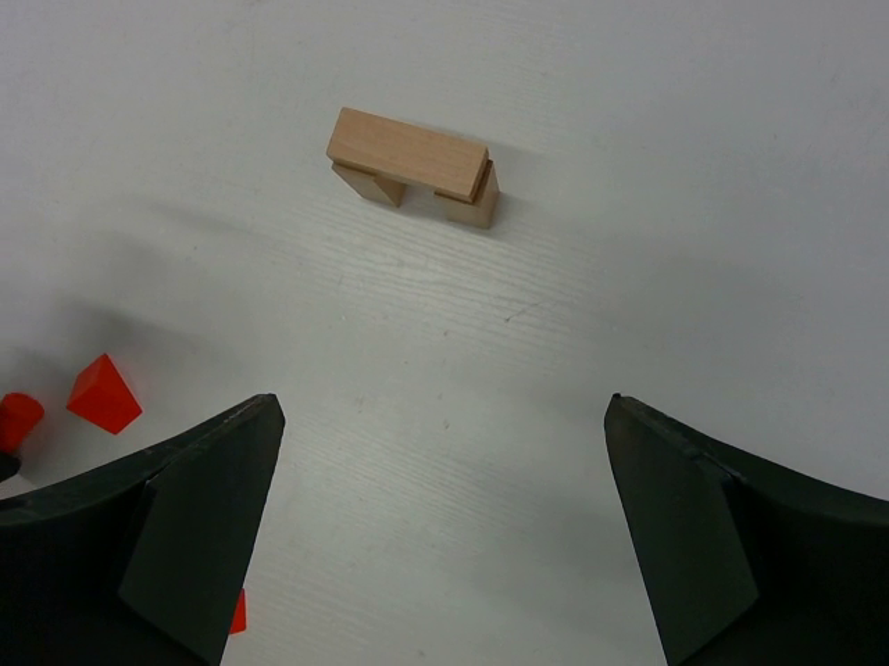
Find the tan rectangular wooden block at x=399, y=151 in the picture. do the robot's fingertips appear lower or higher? lower
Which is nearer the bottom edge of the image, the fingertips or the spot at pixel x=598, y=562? the spot at pixel x=598, y=562
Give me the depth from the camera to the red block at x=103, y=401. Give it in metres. 0.332 meters
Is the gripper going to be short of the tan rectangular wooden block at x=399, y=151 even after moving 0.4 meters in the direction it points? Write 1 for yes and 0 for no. 0
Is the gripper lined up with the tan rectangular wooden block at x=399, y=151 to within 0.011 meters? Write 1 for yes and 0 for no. 0
